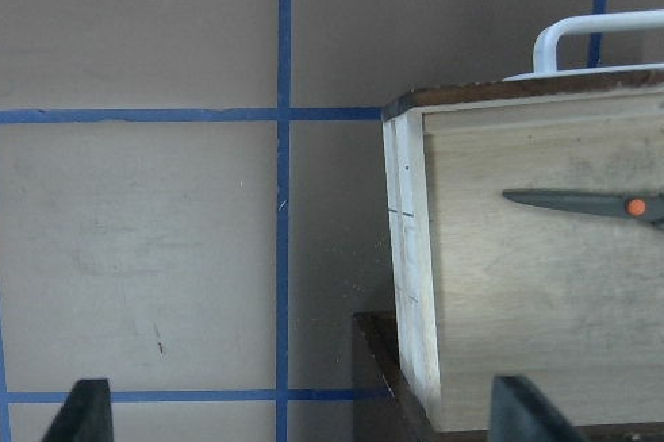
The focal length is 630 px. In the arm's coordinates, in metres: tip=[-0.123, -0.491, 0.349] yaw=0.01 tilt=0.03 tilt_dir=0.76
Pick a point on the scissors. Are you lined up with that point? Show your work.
Scissors: pixel (655, 208)
Spot straight below the gripper: (271, 197)
Error right in the picture ≈ 0.232 m
Error up in the picture ≈ 0.006 m
Picture right, in the arm's axes = (cos(yaw), sin(yaw)) = (cos(0.01), sin(0.01)) = (1.000, 0.010)
Picture up, in the arm's axes = (-sin(yaw), cos(yaw)) = (-0.010, 1.000)
Move = error right × picture right + error up × picture up = 0.232 × (1.000, 0.010) + 0.006 × (-0.010, 1.000) = (0.232, 0.008) m
Target = tip + move = (-0.123, -0.491) + (0.232, 0.008) = (0.109, -0.483) m
Distance to move = √(0.232² + 0.008²) = 0.232 m
Lined up (within 0.02 m)? 0.232 ≥ 0.02, so no
